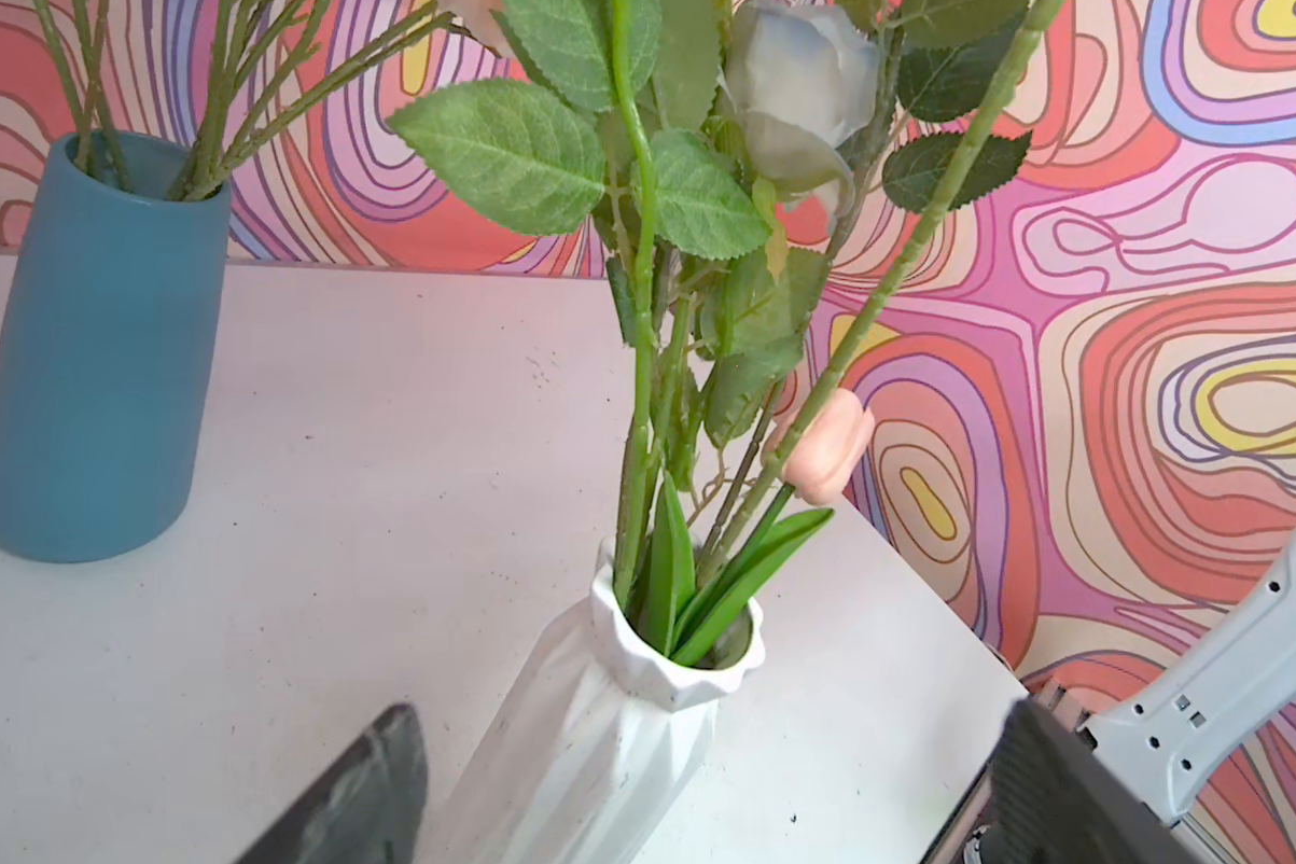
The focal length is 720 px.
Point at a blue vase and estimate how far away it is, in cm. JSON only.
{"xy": [83, 471], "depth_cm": 37.5}
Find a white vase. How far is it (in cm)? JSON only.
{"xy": [593, 744], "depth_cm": 25.1}
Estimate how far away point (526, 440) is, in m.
0.675
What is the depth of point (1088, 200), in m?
0.753
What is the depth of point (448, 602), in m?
0.500
